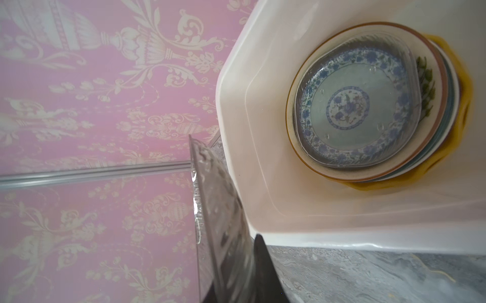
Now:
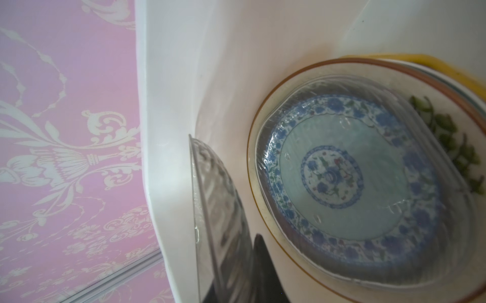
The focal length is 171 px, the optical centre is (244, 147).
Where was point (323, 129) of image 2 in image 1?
[356, 74]
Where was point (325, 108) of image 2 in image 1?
[363, 59]
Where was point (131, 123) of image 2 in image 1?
[205, 35]
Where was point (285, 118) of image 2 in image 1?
[332, 61]
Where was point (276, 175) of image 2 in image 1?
[308, 105]
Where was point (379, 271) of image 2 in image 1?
[355, 164]
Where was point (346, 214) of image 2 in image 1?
[348, 133]
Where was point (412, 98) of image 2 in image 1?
[418, 58]
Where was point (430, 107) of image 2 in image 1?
[425, 64]
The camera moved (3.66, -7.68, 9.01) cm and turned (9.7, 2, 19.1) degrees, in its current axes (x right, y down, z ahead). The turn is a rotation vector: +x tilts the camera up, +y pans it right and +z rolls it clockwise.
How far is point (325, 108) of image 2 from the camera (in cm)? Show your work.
Same point in image 1: (363, 59)
Lens distortion: small, but non-square pixels can throw off triangulation
Depth ≈ 14.2 cm
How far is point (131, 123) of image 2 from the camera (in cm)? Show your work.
Same point in image 1: (205, 35)
Lens distortion: small, but non-square pixels can throw off triangulation
Depth ≈ 27.4 cm
